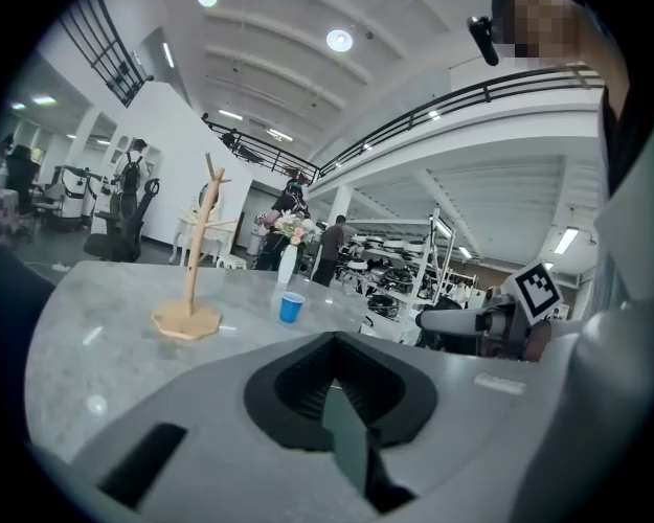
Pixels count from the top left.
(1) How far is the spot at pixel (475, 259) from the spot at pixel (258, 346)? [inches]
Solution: 261
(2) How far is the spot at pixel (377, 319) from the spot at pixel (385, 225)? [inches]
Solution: 55
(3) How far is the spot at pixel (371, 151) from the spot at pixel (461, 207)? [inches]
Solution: 87
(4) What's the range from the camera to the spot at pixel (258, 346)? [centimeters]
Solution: 31
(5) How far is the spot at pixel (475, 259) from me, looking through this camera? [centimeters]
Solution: 428
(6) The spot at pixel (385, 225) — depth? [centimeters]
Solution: 233
